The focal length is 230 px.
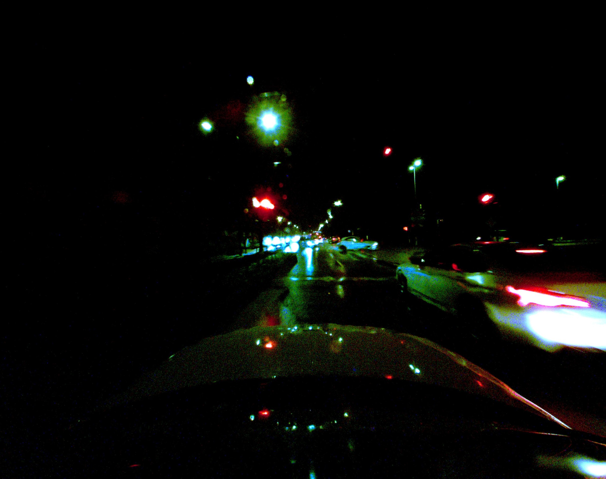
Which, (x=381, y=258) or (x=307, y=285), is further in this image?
(x=381, y=258)

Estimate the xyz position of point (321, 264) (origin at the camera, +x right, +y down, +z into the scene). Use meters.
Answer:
(0.81, 1.50, 13.03)

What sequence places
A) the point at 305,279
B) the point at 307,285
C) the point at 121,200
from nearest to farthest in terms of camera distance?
the point at 121,200
the point at 307,285
the point at 305,279

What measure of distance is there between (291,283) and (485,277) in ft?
18.1

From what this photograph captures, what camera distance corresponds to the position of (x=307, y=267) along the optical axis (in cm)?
1159

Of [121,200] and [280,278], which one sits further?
[280,278]

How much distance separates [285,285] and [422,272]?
163 inches

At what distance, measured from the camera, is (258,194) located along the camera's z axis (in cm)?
1230

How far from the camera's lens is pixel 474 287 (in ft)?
10.9

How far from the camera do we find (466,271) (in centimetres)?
363

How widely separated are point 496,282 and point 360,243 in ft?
67.1

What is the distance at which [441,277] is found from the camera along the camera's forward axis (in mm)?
4167

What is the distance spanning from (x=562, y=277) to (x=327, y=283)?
221 inches

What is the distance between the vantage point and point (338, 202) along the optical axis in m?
61.4

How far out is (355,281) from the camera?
795cm

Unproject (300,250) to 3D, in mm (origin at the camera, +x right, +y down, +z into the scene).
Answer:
(-771, 1410, 25690)

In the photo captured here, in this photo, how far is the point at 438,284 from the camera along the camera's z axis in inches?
166

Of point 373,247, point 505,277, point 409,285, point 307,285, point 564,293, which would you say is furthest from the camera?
point 373,247

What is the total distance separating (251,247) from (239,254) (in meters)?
1.88

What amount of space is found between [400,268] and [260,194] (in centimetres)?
862

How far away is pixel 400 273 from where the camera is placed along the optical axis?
621 centimetres

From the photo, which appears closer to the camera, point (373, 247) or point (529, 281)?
point (529, 281)

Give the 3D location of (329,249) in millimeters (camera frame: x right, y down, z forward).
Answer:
(2590, 1317, 26246)
